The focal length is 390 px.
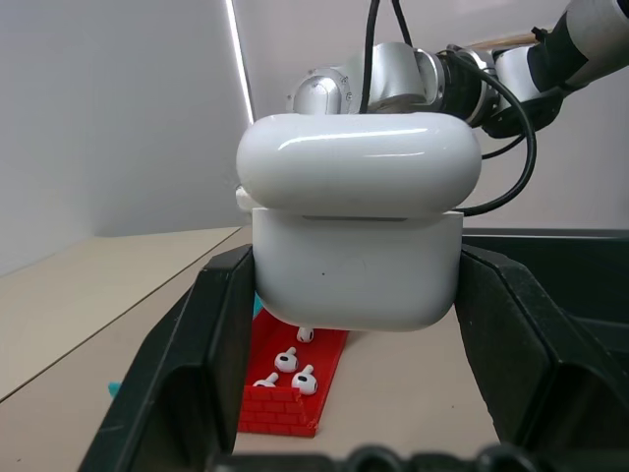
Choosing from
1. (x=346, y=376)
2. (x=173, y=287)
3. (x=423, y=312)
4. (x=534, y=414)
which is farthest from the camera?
(x=173, y=287)

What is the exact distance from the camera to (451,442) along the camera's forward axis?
0.677ft

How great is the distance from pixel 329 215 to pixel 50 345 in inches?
17.34

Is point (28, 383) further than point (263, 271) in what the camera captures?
Yes

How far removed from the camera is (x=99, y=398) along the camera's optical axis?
299mm

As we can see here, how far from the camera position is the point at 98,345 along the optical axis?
387 millimetres

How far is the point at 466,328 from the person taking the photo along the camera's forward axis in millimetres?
87

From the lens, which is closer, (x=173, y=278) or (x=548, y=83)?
(x=548, y=83)

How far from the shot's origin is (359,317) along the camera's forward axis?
90mm

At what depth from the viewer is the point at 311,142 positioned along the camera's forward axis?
7.6cm

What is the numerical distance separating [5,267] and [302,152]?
0.829m

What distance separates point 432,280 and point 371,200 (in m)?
0.024

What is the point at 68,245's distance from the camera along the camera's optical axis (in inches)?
31.54

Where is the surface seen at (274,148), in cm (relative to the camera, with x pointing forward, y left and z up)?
(7.6, 0.8, 1.8)

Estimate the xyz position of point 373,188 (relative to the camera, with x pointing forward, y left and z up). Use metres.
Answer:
(0.076, -0.012, 0.010)

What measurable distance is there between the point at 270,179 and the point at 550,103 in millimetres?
347

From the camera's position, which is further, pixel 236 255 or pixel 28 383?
pixel 28 383

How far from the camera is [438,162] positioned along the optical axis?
73mm

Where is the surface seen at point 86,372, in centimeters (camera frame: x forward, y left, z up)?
(34.1, 20.3, -12.0)

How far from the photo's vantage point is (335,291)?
90 mm

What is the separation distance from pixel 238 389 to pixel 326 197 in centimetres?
4.2

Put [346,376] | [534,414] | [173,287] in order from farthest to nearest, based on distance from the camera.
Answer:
[173,287] → [346,376] → [534,414]

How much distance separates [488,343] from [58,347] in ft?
1.468
